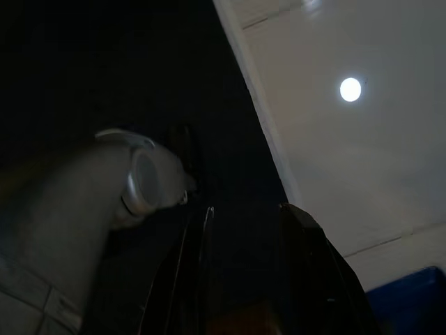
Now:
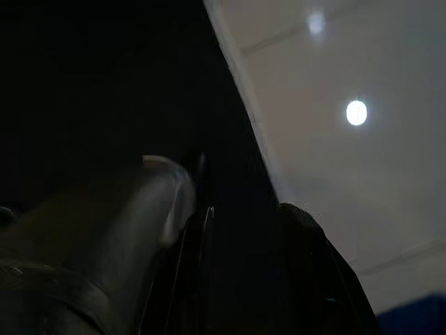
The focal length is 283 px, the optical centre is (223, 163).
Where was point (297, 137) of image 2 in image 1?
[295, 115]
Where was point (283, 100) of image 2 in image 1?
[280, 79]
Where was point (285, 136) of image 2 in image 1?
[282, 115]
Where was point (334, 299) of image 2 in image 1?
on the gripper
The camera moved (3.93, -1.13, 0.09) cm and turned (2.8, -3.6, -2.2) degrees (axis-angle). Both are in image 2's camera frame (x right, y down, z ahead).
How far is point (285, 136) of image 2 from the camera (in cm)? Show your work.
Same point in image 1: (282, 115)
Lens distortion: small
Corrected for the turn = (282, 115) rotated by (-2.8, 3.6, 2.2) degrees = (302, 131)
Disparity in x = 302 - 285 = 17 px
Pixels from centre = 302 - 223 = 79 px
Depth = (focal length * move right - pixels from centre * move ahead) / disparity = (283 * 3.93 - 79 * 0.09) / 17 = (1112.19 - 7.11) / 17 = 1105.08 / 17 = 65.0 cm
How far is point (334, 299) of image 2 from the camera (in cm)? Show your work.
Same point in image 1: it moves with the camera, so can't triangulate
Depth: about 6.9 cm
